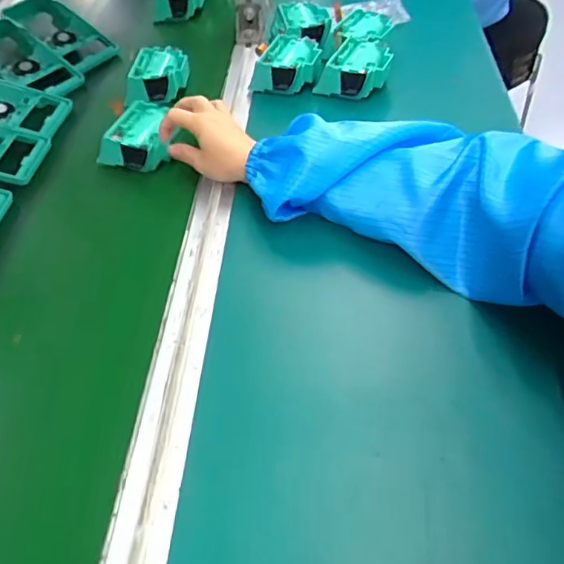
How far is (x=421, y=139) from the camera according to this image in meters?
0.468

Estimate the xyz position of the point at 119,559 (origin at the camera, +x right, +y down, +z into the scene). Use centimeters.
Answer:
(-9.7, 16.6, 31.4)

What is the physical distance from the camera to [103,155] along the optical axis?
1.853 feet

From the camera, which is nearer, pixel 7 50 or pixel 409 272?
pixel 409 272

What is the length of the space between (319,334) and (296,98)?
28.8cm

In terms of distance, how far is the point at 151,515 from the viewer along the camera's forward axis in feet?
1.086

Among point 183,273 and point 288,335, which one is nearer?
point 183,273

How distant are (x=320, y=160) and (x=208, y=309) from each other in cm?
15.5

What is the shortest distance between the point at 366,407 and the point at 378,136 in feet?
0.887

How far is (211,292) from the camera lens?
1.459 feet

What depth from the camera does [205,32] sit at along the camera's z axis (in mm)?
827

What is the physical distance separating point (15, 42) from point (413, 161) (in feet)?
2.196

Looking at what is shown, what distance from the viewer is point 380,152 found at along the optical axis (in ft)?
1.476

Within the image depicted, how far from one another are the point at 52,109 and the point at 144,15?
0.600 m

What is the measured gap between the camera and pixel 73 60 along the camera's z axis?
0.757m

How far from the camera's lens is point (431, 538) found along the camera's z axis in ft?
1.637

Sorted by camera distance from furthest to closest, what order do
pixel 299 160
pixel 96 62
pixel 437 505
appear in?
pixel 96 62
pixel 437 505
pixel 299 160

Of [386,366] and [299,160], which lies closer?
[299,160]

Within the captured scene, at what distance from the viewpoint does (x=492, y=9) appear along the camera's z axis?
103.7cm

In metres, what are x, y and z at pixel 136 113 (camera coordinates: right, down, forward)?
(-0.157, -0.182, 0.572)

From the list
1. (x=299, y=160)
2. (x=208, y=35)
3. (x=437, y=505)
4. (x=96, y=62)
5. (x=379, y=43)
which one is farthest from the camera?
(x=208, y=35)

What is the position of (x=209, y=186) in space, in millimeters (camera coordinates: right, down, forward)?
(-73, -96, 533)

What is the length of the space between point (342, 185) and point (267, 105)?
0.239 metres
